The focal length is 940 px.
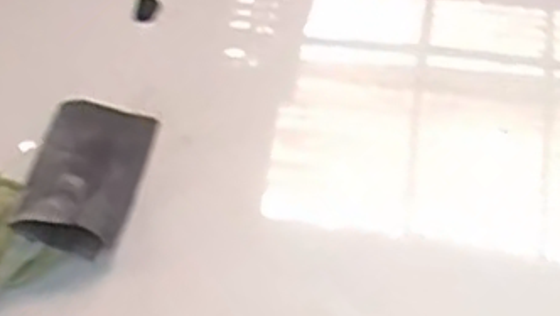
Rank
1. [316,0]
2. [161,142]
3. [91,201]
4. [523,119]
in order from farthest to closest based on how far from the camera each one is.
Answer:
[316,0] → [523,119] → [161,142] → [91,201]

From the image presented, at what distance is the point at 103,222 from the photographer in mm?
582

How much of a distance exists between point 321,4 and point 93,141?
2.019 m

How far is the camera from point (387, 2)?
2.394 meters

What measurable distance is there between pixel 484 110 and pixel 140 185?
1853 mm

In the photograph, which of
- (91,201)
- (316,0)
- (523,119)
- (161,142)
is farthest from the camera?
(316,0)

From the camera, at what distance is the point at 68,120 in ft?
2.137

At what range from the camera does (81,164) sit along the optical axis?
0.602 meters

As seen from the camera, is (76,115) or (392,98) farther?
(392,98)

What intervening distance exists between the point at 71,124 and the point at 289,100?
6.784 feet

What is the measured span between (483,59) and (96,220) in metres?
1.954

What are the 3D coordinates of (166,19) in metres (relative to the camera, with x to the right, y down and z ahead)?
(-0.312, -0.379, 2.587)

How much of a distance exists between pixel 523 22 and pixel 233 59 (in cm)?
78.5

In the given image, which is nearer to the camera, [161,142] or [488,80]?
[161,142]

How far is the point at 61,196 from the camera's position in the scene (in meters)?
0.581

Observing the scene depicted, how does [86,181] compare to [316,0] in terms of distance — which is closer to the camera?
[86,181]

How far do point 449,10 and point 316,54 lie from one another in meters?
0.441

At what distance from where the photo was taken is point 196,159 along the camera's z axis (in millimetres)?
650

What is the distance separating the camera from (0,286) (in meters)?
0.574

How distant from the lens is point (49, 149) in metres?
0.622

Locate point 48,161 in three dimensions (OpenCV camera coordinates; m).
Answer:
(-0.150, 0.002, 0.606)

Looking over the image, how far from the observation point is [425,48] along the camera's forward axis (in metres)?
2.373

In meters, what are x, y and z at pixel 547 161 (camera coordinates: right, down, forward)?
(0.632, 0.009, 2.272)
